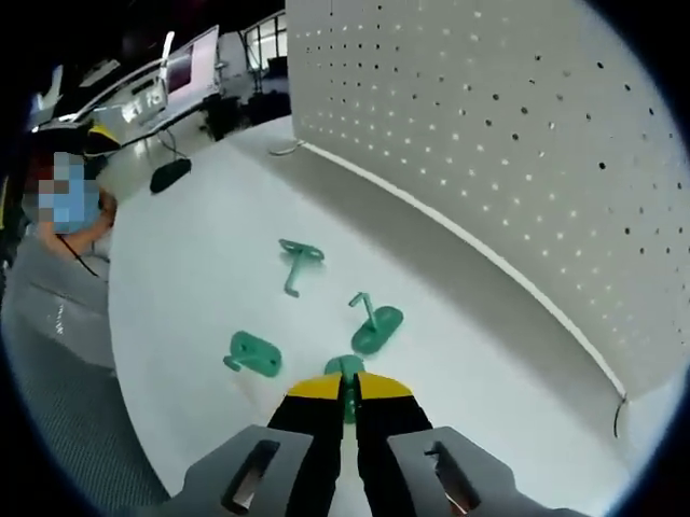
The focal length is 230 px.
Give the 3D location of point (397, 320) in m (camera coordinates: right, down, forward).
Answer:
(0.036, 0.040, 0.163)

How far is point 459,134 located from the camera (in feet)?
0.536

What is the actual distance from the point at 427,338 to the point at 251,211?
234 millimetres

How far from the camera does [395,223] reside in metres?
0.240

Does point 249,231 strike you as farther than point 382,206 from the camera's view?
No

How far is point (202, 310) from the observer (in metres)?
0.173

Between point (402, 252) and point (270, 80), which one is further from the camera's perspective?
point (270, 80)

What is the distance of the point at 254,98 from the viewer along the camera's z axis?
192.2cm

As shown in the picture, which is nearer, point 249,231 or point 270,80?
point 249,231

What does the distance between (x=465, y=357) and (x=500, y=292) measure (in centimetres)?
8.2

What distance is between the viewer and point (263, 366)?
0.143 meters

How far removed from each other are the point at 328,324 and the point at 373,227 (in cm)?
11.5

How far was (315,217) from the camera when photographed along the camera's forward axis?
245 mm

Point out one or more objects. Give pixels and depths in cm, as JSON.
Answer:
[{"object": "white perforated panel", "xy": [518, 140], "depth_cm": 12.4}]

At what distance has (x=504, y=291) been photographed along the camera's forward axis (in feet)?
0.619

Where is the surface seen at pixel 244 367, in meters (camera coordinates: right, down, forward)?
(-0.079, 0.076, 0.147)

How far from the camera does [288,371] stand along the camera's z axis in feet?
0.485

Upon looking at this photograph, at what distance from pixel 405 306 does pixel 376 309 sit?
2.4cm
